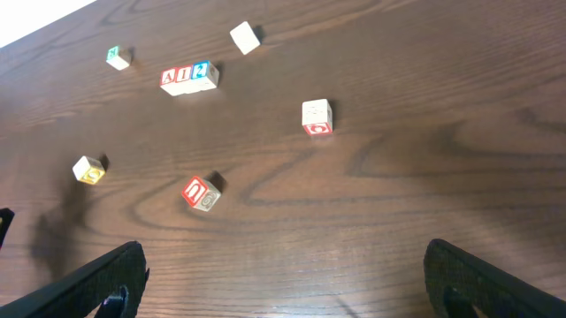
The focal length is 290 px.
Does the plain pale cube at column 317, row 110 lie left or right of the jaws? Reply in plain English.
In this image, the plain pale cube at column 317, row 110 sits on the gripper's right.

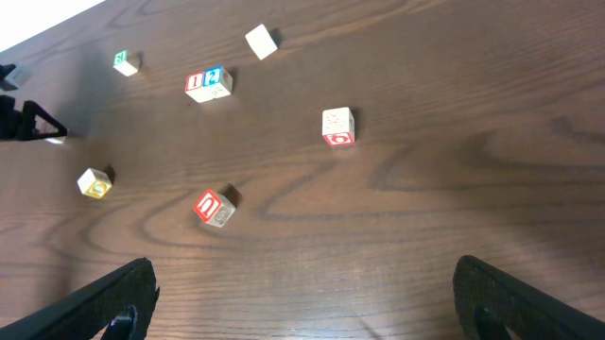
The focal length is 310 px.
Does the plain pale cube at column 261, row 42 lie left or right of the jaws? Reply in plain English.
In this image, the plain pale cube at column 261, row 42 sits on the gripper's left.

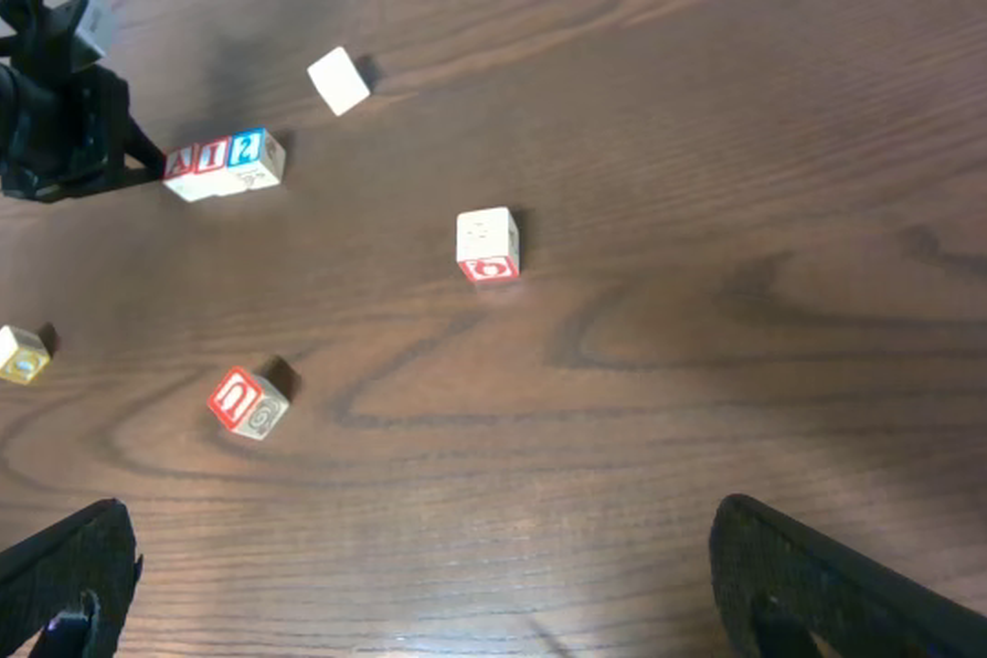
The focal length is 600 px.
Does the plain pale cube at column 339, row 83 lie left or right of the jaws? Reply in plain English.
In this image, the plain pale cube at column 339, row 83 sits on the gripper's left.

